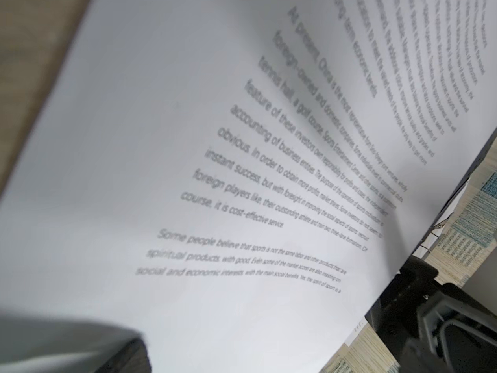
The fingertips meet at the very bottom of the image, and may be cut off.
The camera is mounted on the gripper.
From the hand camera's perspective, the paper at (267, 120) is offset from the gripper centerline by 7 cm up.
